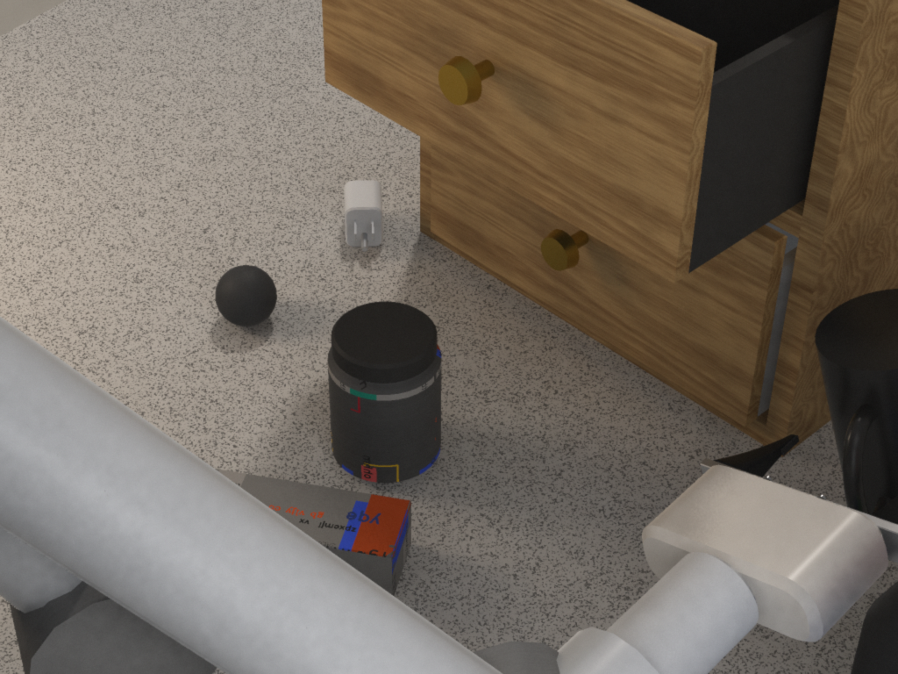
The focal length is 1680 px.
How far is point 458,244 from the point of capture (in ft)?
3.990

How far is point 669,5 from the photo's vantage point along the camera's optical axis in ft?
3.427

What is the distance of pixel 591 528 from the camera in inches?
40.41

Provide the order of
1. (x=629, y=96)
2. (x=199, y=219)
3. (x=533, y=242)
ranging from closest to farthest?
1. (x=629, y=96)
2. (x=533, y=242)
3. (x=199, y=219)

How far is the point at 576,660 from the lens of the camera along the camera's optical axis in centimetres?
77.1

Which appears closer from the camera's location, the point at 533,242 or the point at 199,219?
the point at 533,242

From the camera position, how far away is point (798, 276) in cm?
99.5

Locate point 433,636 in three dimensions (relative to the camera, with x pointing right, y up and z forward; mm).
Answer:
(-7, -127, 713)

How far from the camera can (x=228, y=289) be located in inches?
45.23

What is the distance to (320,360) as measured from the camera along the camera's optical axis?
114.8 cm

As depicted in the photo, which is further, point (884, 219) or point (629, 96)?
point (884, 219)

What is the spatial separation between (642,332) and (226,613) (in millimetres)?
513

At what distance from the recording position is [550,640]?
958 mm

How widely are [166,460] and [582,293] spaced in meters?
0.535

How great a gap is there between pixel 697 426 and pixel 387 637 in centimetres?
45.5

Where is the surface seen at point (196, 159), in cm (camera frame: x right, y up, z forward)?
(-20.1, 14.2, 133.9)

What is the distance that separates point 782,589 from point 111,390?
511 millimetres
